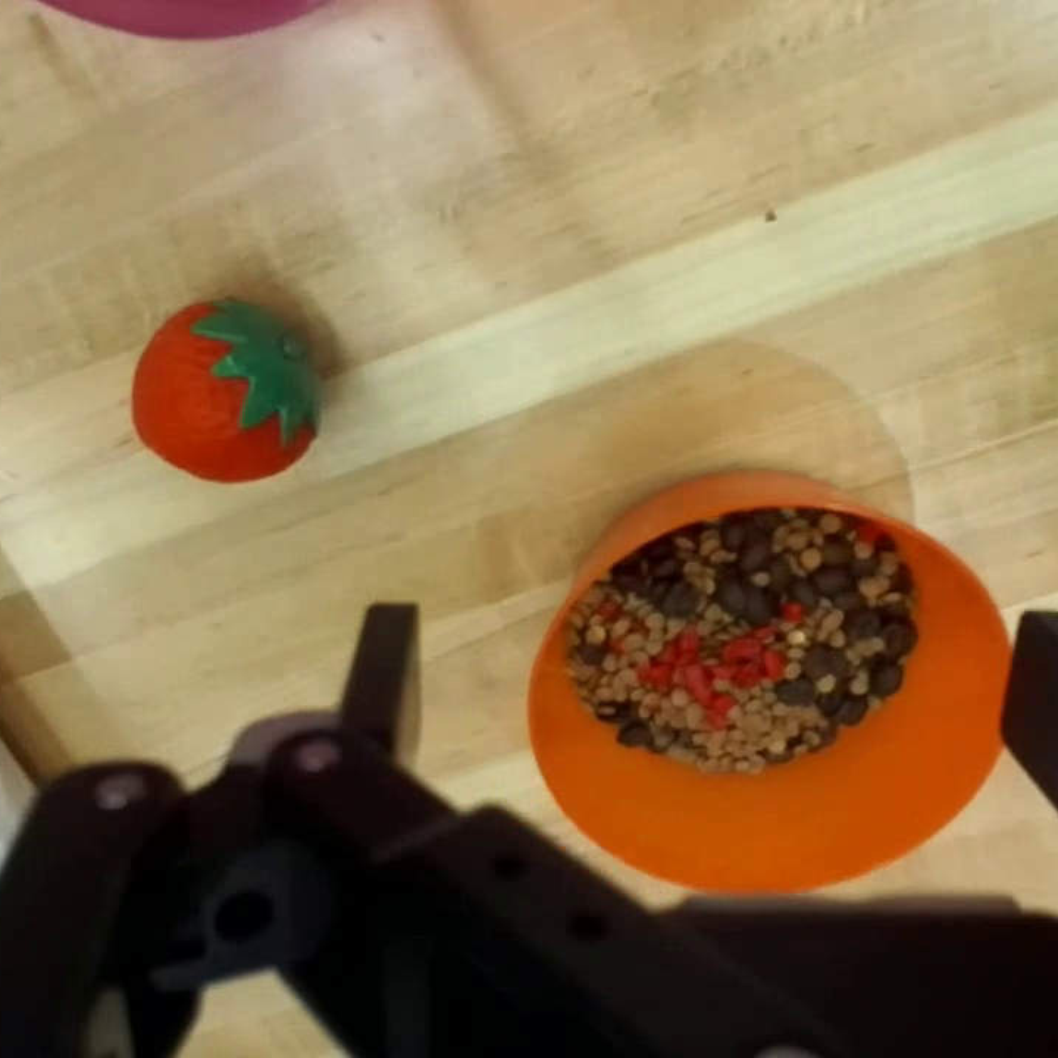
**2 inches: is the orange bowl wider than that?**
yep

